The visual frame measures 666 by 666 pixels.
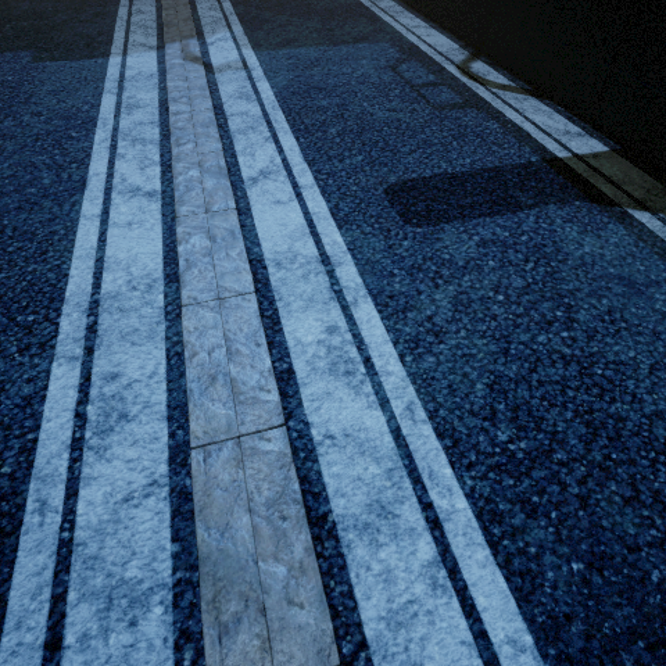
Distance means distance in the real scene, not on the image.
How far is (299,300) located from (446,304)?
3.73 ft

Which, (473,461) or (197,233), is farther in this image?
(197,233)

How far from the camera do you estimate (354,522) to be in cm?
229

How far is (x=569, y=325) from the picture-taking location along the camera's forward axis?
10.4 ft

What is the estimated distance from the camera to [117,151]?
17.4ft

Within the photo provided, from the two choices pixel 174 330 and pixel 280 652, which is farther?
pixel 174 330

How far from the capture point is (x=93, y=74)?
7.10 m

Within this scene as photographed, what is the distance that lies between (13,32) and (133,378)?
9.01m

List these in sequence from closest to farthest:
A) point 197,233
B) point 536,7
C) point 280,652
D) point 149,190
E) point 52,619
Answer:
1. point 280,652
2. point 52,619
3. point 197,233
4. point 149,190
5. point 536,7

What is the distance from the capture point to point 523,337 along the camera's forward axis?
3.09 m

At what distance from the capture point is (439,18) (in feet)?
28.6

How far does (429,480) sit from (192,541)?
128 centimetres

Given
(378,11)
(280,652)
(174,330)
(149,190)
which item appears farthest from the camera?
(378,11)

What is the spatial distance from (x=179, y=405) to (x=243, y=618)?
52.5 inches

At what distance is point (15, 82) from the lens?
6.89 metres

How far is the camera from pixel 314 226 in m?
4.16

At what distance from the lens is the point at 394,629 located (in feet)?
6.34

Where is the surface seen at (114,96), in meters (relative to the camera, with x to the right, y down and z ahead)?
(-2.91, -3.18, 6.48)

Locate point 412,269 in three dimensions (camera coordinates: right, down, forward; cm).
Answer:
(68, -51, 368)

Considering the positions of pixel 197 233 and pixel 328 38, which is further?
pixel 328 38

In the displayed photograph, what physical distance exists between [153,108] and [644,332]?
6.31 meters

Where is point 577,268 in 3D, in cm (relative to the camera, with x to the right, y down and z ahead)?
(208, -54, 360)

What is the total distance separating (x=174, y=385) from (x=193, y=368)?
0.53ft
